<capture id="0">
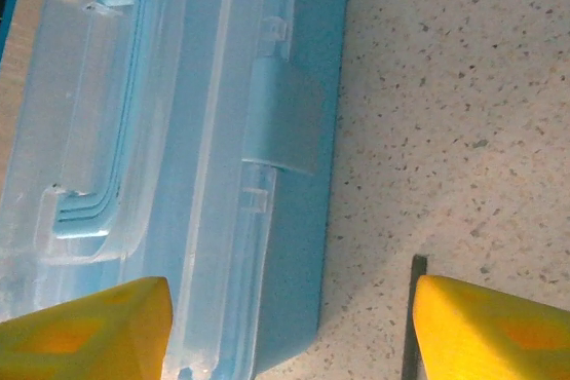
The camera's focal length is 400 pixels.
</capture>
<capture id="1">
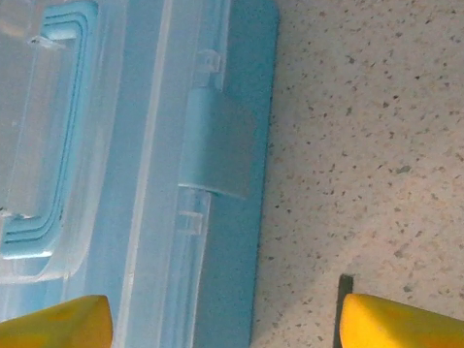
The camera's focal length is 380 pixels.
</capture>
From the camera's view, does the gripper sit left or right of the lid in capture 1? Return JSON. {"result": "right"}
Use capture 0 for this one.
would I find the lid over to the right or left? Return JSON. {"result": "left"}
